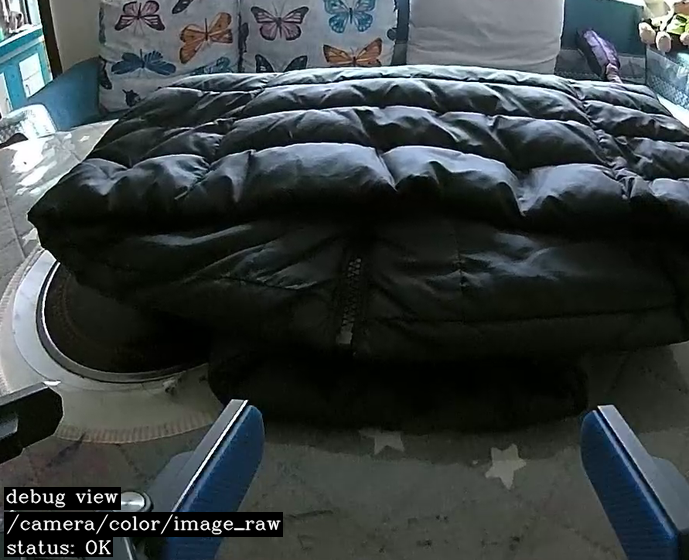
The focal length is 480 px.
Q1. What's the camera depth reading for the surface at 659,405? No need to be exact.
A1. Looks like 8 in.

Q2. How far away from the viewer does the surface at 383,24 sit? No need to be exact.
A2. Somewhere near 67 in.

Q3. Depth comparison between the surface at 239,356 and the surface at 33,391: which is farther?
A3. The surface at 239,356 is farther.

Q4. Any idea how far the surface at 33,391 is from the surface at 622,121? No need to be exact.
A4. I'd say 15 in.

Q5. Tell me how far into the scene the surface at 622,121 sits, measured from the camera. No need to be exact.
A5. 11 in, roughly.

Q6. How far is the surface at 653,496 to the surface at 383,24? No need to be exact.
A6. About 77 in, straight-line.

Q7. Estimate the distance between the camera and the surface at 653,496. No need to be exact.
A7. About 3 in.

